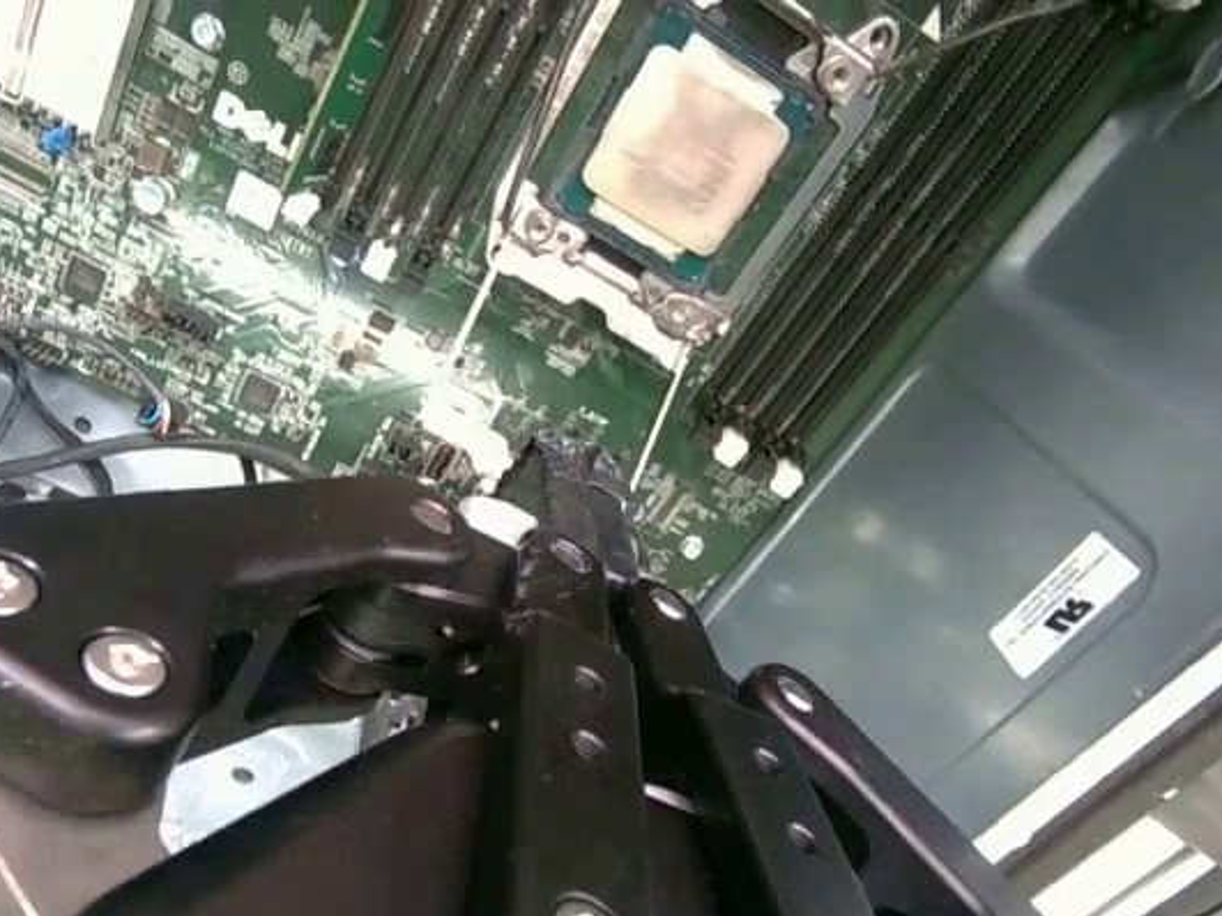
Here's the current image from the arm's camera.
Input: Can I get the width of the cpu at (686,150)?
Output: 4.3 centimetres wide.
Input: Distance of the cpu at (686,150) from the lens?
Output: Maybe 23.4 centimetres.
